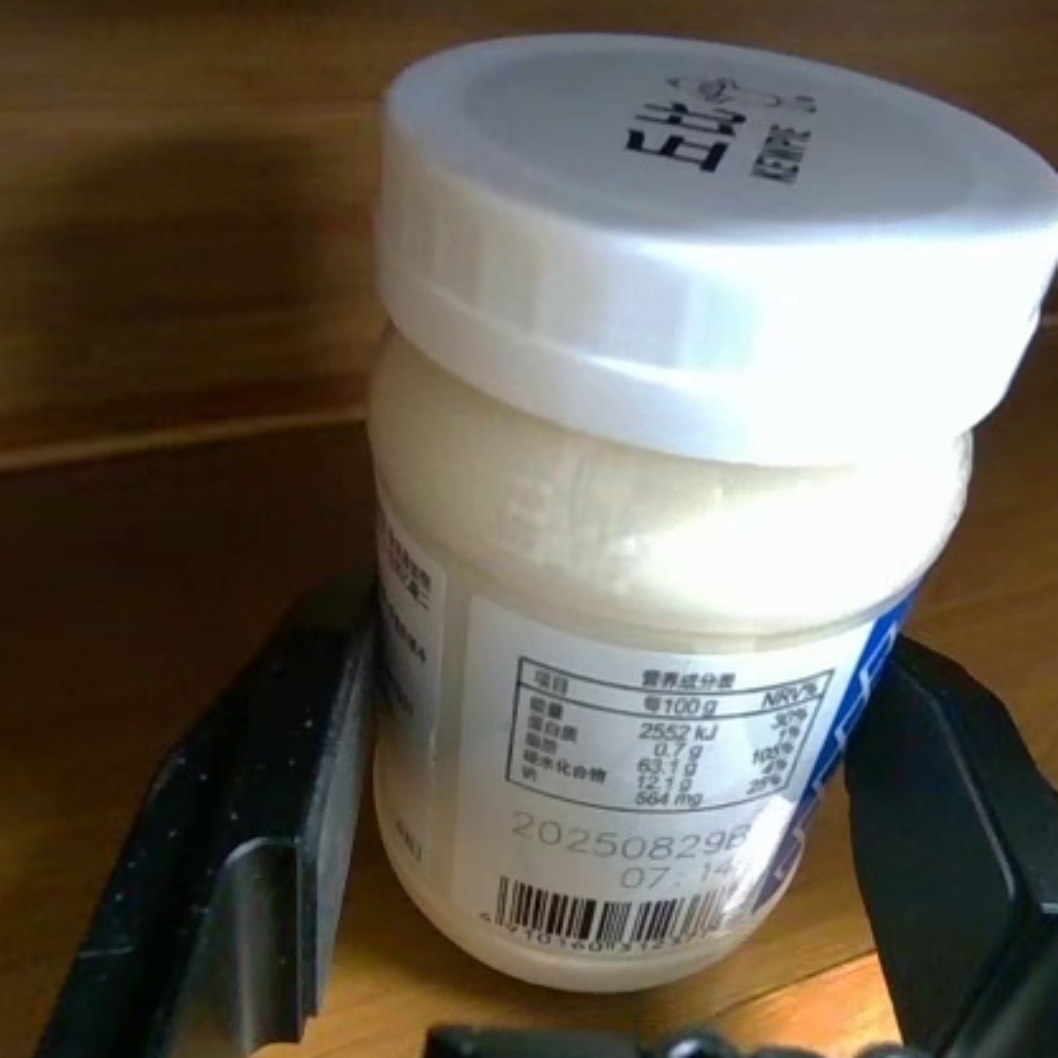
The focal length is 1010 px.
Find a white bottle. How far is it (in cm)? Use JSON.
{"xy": [714, 295], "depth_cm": 6.0}
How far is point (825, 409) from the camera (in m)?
0.064
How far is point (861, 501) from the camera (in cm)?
7.2
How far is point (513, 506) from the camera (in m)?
0.072
